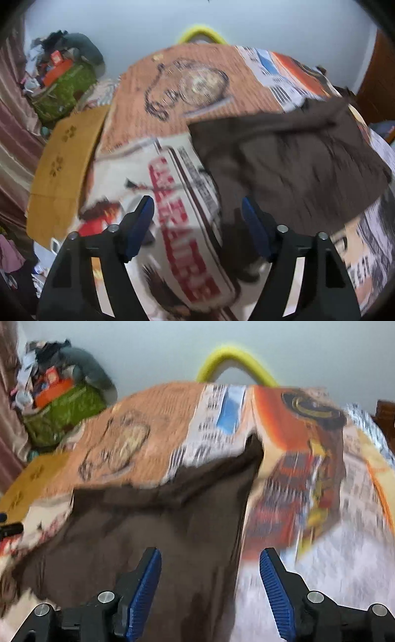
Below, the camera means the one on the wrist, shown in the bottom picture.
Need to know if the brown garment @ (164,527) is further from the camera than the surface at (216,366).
Nope
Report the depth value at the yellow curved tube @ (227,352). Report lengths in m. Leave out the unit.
1.106
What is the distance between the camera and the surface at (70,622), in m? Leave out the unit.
0.060
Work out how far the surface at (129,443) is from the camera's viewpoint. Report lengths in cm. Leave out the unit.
52.4
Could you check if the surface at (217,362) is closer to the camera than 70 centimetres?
Nope
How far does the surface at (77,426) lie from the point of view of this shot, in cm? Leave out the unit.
99.0
